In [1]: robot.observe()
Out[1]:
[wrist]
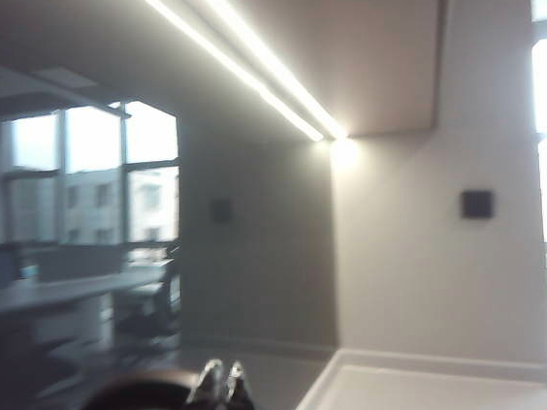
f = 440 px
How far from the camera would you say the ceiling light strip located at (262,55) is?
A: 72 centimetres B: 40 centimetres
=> A
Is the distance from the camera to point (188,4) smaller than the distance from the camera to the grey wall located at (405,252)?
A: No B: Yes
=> B
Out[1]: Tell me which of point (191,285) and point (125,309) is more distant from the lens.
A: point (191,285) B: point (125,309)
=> A
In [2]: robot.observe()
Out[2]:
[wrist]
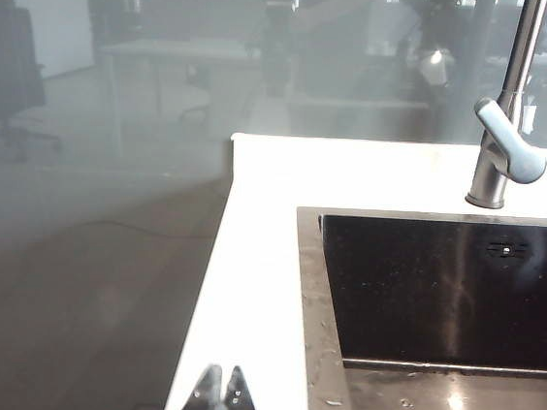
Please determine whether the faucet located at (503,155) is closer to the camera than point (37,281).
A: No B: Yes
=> B
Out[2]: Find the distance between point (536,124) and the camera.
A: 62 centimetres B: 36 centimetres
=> A
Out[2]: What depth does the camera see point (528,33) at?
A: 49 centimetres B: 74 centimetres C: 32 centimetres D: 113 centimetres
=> A
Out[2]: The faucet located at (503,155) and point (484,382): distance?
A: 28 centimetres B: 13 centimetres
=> A
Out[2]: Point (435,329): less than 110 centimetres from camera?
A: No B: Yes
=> B
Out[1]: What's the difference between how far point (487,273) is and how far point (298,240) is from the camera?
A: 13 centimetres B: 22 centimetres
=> B
